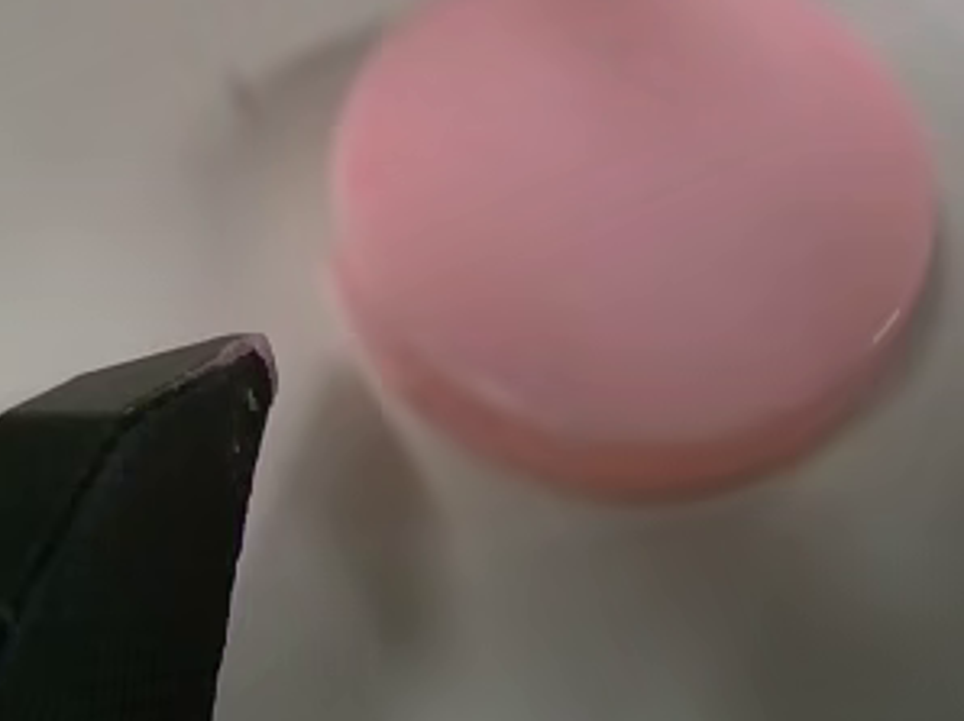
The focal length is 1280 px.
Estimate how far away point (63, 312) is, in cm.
11.6
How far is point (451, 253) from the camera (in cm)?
10.8
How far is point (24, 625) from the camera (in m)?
0.06
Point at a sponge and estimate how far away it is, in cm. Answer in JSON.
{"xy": [629, 221], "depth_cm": 10.9}
